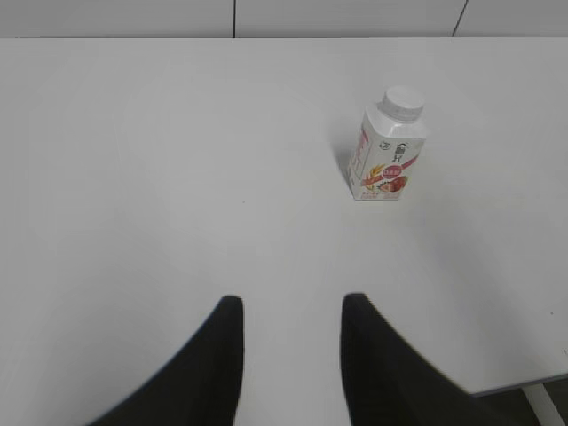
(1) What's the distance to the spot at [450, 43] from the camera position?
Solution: 651 mm
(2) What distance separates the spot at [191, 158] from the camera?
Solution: 465 mm
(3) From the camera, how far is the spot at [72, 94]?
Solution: 524 mm
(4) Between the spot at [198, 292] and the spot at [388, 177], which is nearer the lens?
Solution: the spot at [198, 292]
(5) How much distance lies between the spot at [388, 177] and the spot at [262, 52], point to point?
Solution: 294 mm
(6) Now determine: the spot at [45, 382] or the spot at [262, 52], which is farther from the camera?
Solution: the spot at [262, 52]
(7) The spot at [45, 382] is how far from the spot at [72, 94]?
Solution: 342 mm
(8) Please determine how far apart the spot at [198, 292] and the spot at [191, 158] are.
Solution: 161 mm
